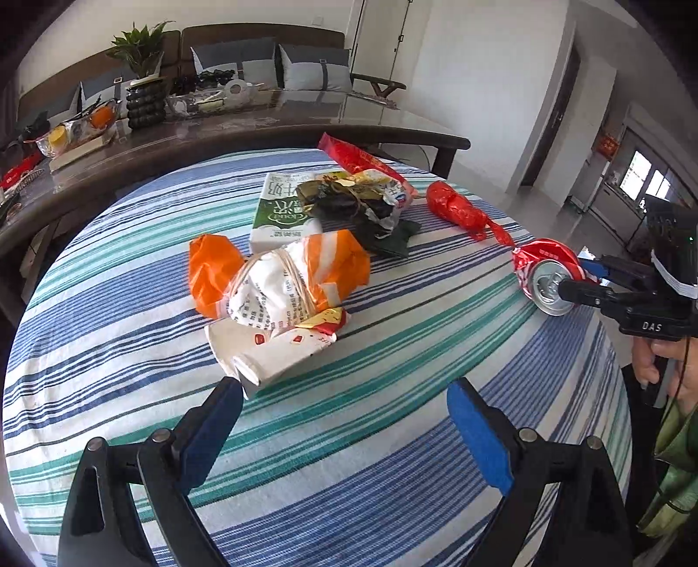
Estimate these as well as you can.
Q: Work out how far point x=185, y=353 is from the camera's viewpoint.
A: 13.7 cm
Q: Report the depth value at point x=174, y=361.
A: 13.3 cm
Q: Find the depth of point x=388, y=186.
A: 24.9 cm
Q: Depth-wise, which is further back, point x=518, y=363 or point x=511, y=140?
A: point x=511, y=140
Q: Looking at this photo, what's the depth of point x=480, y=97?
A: 165.6 cm
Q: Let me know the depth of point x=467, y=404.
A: 9.0 cm
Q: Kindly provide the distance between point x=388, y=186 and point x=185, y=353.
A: 23.0 cm
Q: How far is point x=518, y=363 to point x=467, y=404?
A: 12.2 cm
